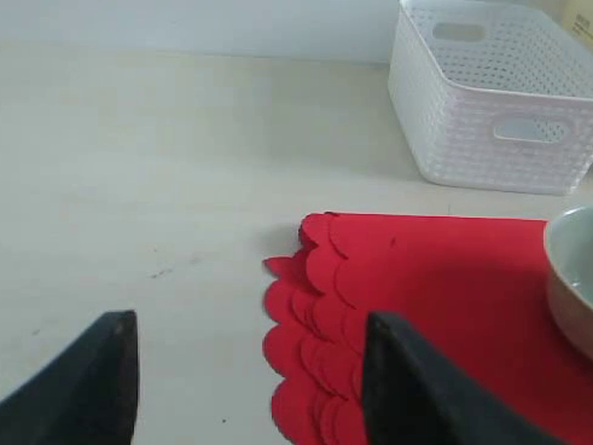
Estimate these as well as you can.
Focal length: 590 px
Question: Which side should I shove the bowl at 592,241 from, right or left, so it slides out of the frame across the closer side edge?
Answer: left

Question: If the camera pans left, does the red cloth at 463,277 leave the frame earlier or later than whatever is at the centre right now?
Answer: earlier

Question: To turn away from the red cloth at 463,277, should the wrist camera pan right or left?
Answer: left

